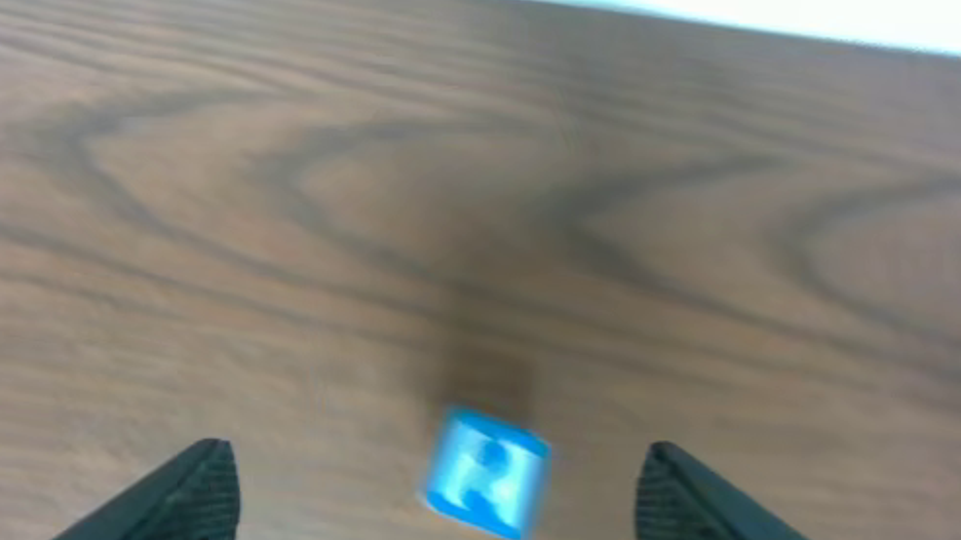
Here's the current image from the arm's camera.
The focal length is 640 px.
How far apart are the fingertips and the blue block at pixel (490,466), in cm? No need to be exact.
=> 10
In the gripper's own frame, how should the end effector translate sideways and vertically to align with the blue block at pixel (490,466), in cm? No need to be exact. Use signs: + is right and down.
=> [2, 7]
